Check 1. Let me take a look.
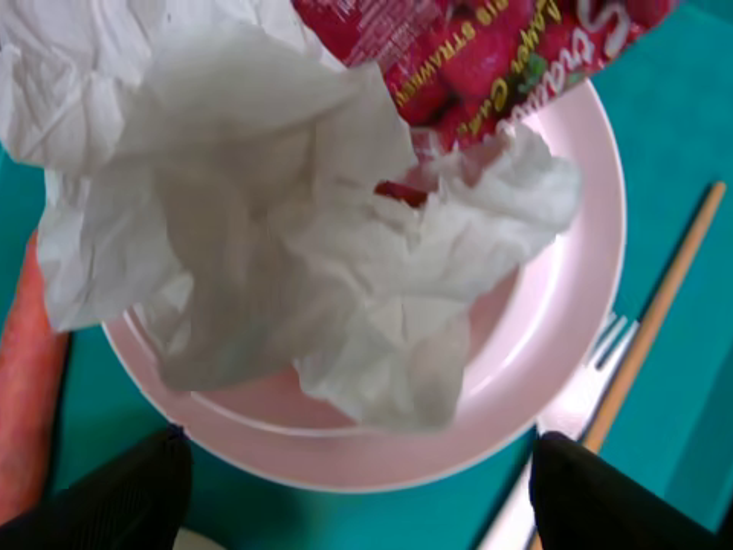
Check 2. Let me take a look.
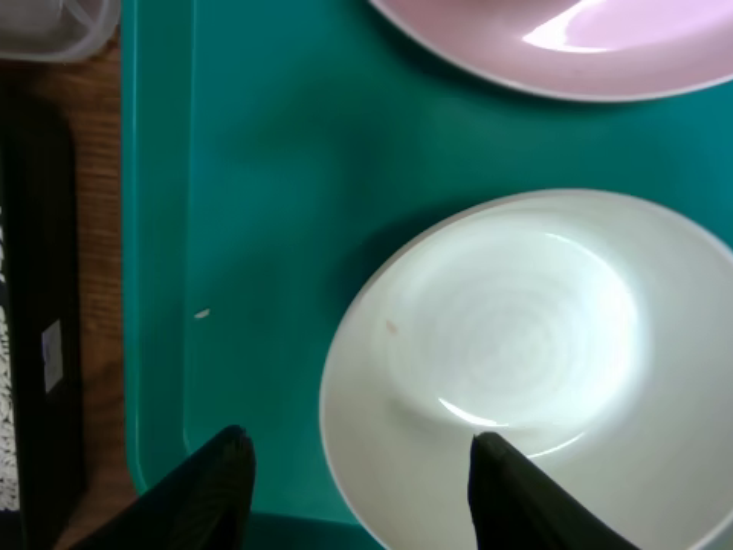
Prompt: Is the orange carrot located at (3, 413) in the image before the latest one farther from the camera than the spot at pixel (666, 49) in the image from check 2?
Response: Yep.

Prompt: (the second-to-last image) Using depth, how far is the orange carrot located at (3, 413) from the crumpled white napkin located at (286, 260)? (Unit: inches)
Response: 5.2

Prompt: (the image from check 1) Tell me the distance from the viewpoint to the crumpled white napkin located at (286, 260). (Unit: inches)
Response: 4.1

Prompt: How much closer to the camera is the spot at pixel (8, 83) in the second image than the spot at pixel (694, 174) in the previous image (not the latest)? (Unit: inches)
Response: 1.3

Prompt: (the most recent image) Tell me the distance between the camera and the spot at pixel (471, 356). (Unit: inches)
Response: 6.7

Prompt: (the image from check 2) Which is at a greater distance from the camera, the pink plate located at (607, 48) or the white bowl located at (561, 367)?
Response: white bowl

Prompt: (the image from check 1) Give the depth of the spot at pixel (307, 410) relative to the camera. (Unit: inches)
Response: 7.1

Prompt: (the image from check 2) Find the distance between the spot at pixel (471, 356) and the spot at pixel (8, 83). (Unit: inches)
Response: 7.0

